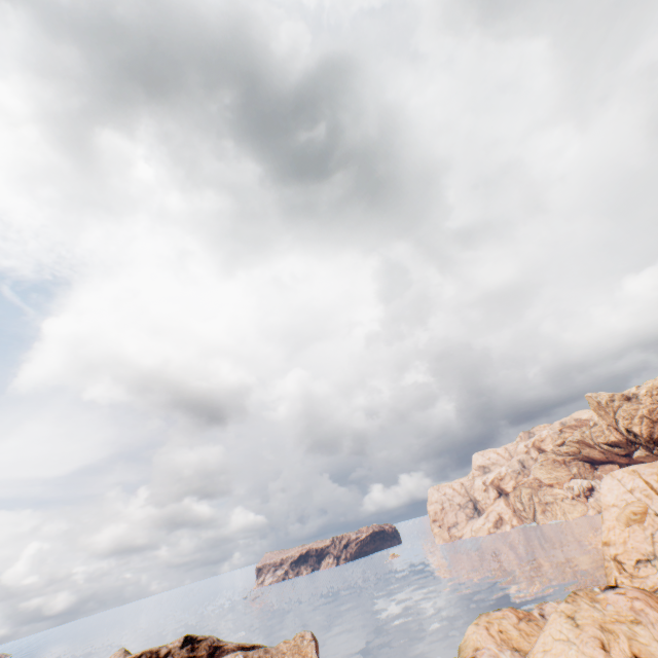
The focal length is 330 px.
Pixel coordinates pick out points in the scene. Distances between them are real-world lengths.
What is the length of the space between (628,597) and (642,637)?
306 centimetres

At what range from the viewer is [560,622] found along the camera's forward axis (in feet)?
71.4

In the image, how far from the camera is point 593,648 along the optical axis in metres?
19.3

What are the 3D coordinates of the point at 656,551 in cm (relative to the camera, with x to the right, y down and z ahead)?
(5819, 3956, 5847)

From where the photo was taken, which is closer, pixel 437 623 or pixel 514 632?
pixel 514 632

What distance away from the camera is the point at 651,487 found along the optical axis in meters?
61.3

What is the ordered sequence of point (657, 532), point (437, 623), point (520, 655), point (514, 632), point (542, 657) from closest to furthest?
1. point (542, 657)
2. point (520, 655)
3. point (514, 632)
4. point (657, 532)
5. point (437, 623)

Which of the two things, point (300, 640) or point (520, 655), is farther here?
point (300, 640)

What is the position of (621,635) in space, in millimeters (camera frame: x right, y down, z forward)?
(17420, 18277, 19594)

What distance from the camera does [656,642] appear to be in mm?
19094

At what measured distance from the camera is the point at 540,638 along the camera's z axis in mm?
21953

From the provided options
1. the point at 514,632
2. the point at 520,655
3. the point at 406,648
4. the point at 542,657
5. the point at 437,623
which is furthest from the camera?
the point at 437,623

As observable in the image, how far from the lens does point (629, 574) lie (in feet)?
199

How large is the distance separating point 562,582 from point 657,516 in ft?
99.0

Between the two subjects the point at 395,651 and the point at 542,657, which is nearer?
the point at 542,657

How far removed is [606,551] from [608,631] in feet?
212

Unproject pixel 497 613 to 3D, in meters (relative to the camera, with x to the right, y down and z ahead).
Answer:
(22.23, 37.59, 43.50)

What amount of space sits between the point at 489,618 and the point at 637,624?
2962 cm

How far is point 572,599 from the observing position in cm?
2305

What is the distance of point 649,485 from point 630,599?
189 feet

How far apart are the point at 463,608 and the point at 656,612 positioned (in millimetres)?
75818

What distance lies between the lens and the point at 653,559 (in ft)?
193

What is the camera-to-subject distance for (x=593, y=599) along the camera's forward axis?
22.5 meters
